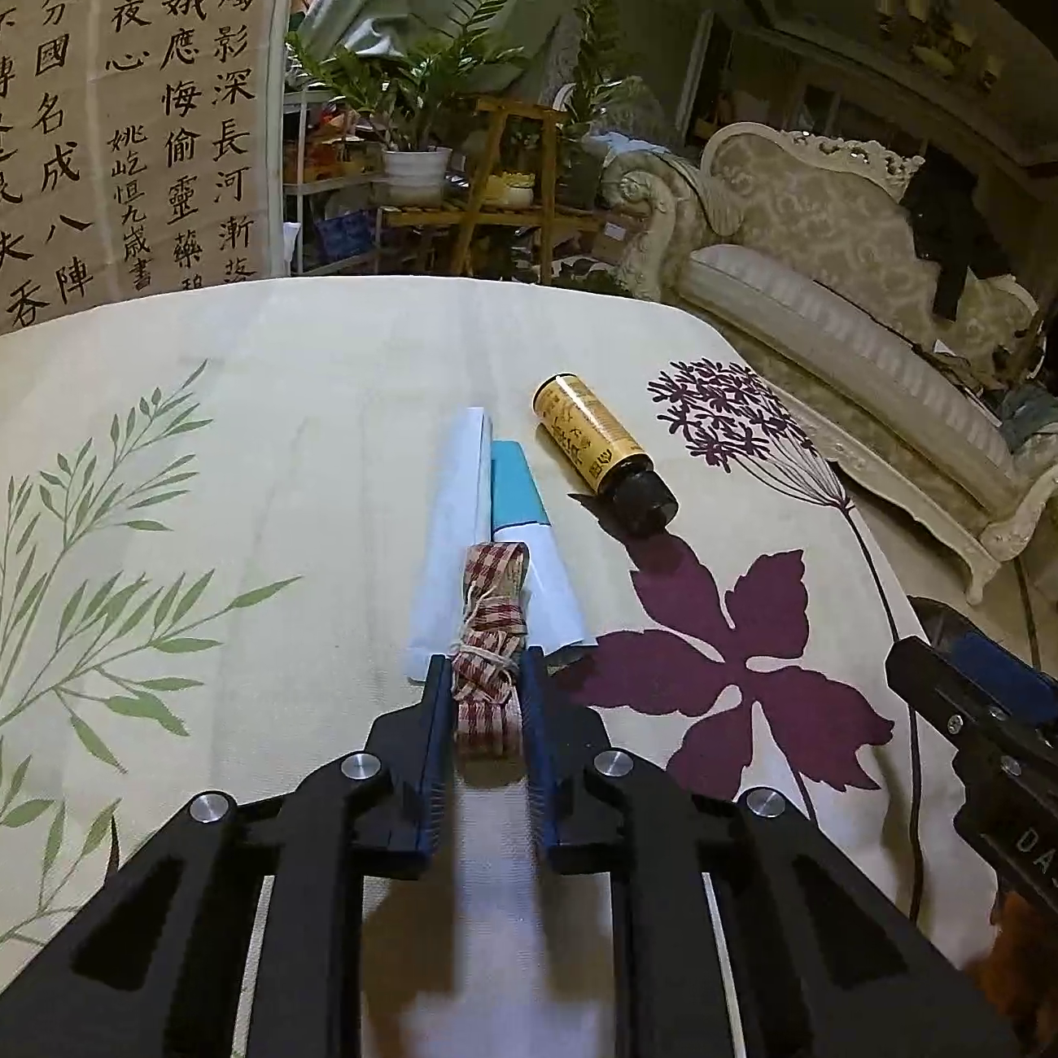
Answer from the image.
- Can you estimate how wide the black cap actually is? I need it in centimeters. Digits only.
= 2.0
